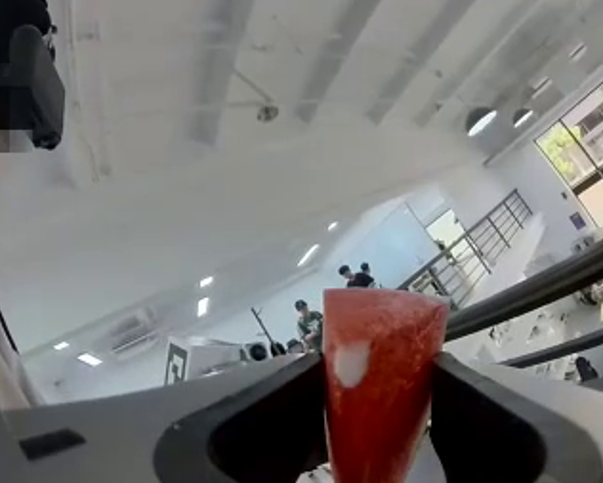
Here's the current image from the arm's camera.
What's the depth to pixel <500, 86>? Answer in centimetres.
490.5 cm
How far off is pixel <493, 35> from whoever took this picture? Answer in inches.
133.5 in
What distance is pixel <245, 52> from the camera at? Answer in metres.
2.476 m
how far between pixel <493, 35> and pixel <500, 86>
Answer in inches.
79.0 in
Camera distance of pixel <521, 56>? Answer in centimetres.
411.8 cm
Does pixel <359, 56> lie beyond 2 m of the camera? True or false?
True
